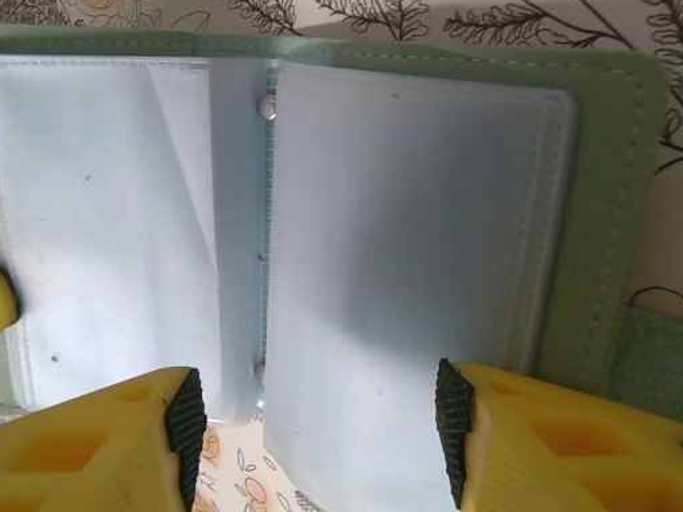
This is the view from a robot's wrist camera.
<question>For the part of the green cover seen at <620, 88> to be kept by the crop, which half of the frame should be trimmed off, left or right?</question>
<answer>left</answer>
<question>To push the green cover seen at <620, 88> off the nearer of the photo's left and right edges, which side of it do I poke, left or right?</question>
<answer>left</answer>
